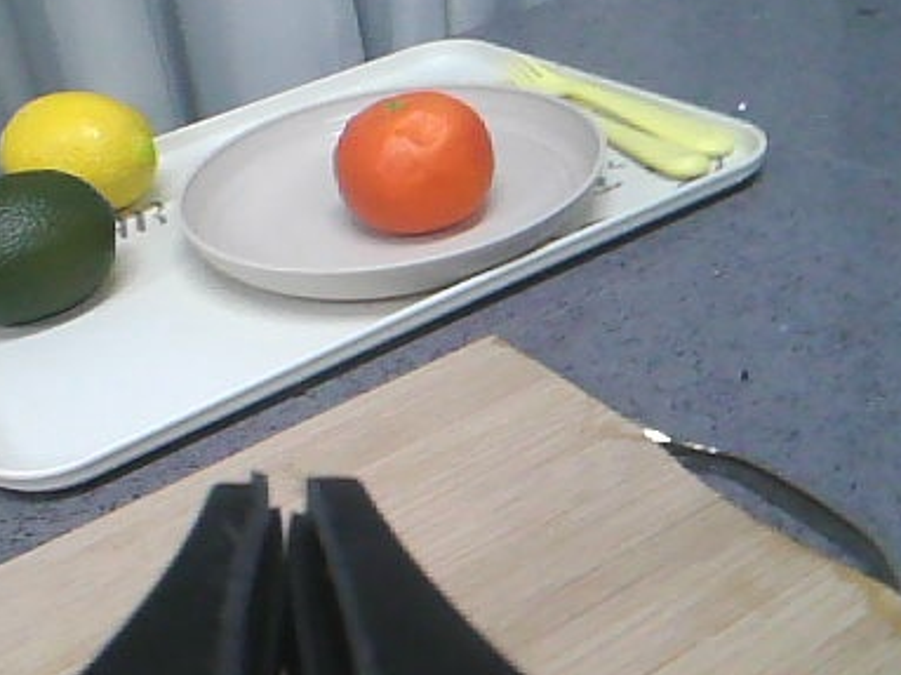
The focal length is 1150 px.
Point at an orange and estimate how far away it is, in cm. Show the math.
Pixel: (415, 161)
Edge pixels: (337, 182), (490, 144)
Apparent span = √((490 − 337)² + (182 − 144)²) = 158 px
Real span ≈ 6.8 cm
Distance = focal length × real span / apparent span = 1150 × 6.8 / 158 = 49.5 cm
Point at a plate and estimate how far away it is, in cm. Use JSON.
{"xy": [264, 215], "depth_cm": 57.3}
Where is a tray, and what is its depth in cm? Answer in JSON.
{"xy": [179, 344], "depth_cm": 48.0}
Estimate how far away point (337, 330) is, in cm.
46.7
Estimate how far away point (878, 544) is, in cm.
32.4
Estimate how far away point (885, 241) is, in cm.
45.5
